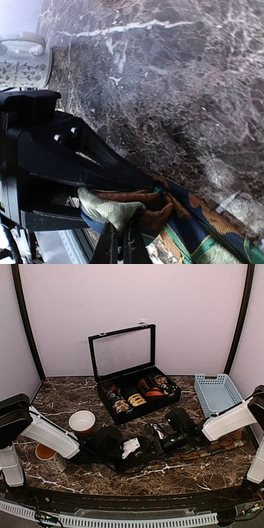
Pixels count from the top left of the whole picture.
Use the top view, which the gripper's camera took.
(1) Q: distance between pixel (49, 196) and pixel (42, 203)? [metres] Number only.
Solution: 0.007
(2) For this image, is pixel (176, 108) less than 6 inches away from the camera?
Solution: yes
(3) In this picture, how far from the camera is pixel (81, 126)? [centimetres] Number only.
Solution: 13.9
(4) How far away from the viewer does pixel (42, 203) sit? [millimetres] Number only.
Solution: 102
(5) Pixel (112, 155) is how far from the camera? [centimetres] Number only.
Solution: 12.7
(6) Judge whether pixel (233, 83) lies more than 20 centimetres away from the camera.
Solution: no
